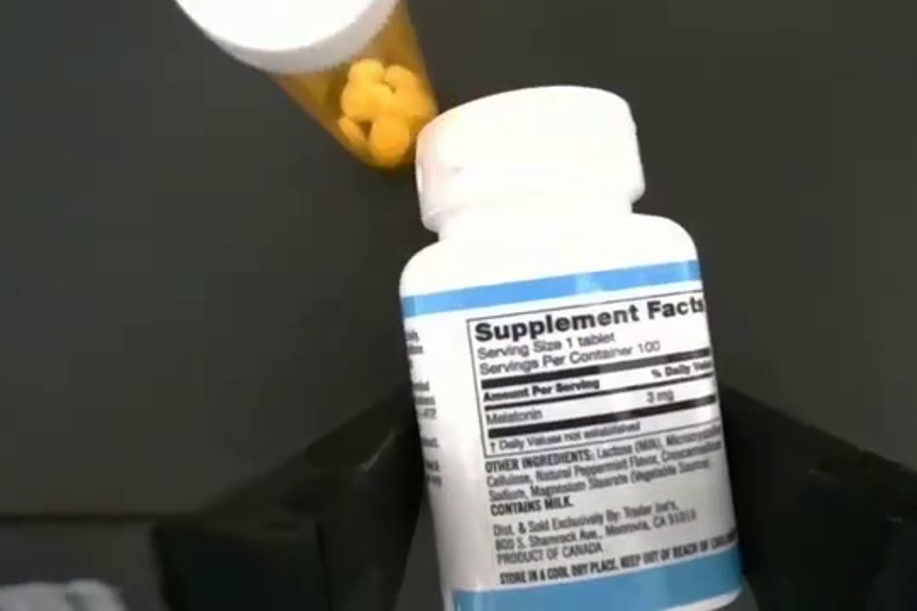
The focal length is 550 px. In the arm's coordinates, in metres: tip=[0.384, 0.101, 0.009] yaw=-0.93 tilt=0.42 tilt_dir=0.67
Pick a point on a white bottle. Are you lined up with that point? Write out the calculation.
White bottle: pixel (554, 374)
Going straight down, the gripper lands at: (559, 400)
Error right in the picture ≈ -0.003 m
Error up in the picture ≈ 0.007 m
Picture right, in the arm's axes = (cos(yaw), sin(yaw)) = (cos(-0.93), sin(-0.93)) = (0.598, -0.802)
Picture up, in the arm's axes = (-sin(yaw), cos(yaw)) = (0.802, 0.598)
Move = error right * picture right + error up * picture up = -0.003 * (0.598, -0.802) + 0.007 * (0.802, 0.598) = (0.004, 0.007) m
Target = tip + move = (0.384, 0.101) + (0.004, 0.007) = (0.388, 0.108) m
Length of the move = sqrt(0.004^2 + 0.007^2) = 0.008 m
Lined up (within 0.02 m)? 0.008 < 0.02, so yes
